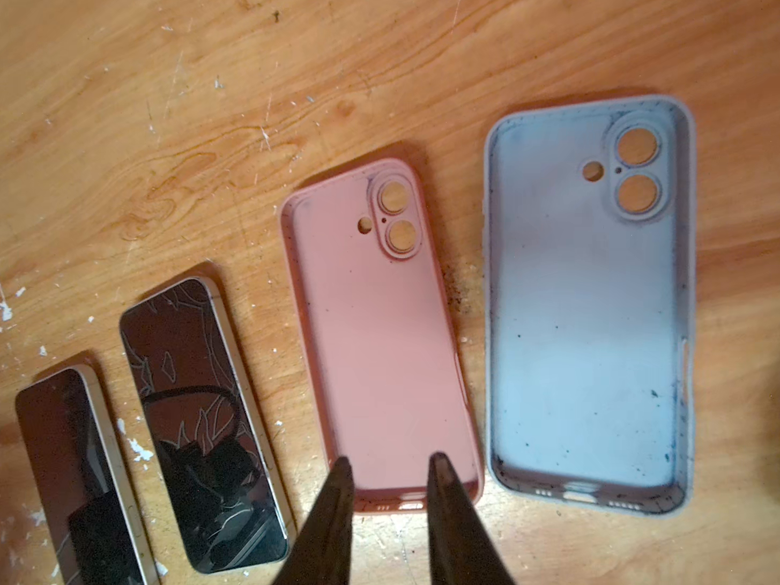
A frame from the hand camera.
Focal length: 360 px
(1) Check whether the pink phone case at 383,365 sits less than 200 mm away from the jaw tips. True or false?
Solution: True
